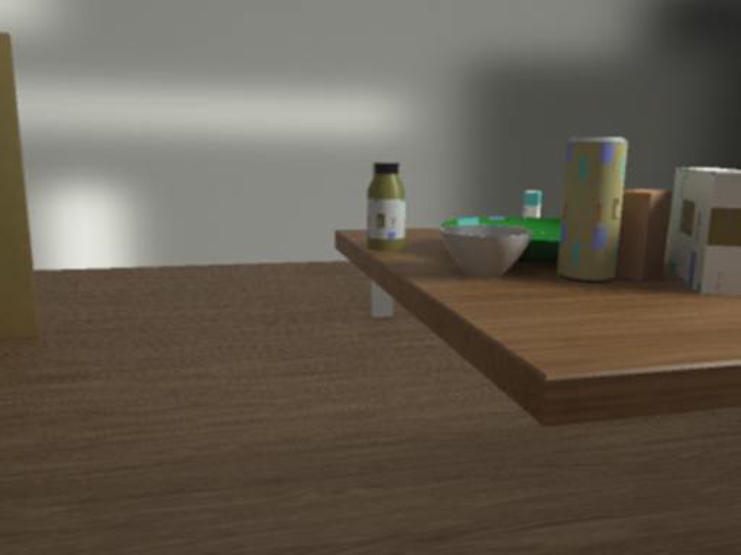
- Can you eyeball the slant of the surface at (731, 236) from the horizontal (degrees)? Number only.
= 90
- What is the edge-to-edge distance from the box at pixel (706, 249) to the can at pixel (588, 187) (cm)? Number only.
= 6.6
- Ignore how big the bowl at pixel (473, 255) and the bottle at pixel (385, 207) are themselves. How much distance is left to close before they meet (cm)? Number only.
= 11.9
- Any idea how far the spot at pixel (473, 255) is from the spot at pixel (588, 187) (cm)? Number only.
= 11.9
